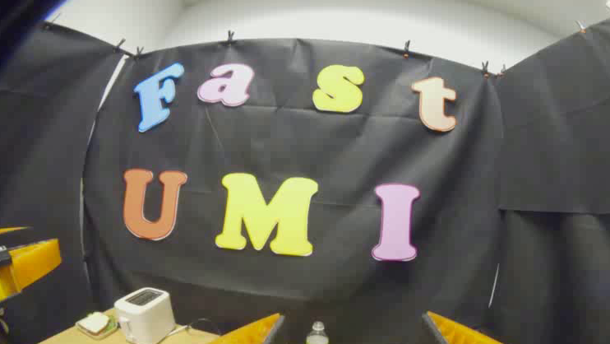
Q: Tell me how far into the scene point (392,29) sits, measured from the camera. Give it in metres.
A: 1.103 metres
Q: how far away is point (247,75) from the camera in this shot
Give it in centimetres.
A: 106.6 centimetres
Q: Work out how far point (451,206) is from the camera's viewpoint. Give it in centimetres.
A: 87.3 centimetres
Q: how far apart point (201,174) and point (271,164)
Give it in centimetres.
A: 27.2 centimetres
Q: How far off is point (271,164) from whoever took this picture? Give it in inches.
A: 38.6 inches
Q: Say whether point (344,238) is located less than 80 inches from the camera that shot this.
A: yes
